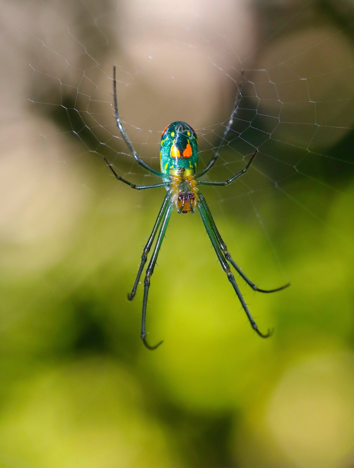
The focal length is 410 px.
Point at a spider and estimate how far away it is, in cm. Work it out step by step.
Location: (183, 201)
Edge pixels: (113, 68), (263, 337)
Size in pixels = √((263 − 113)² + (337 − 68)²) = 308 px
Physical size ≈ 2.4 cm
Distance = focal length × physical size / size in pixels = 410 × 2.4 / 308 = 3.2 cm
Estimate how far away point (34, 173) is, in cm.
4.4
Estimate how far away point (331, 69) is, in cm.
4.0
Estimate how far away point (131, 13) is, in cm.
4.1
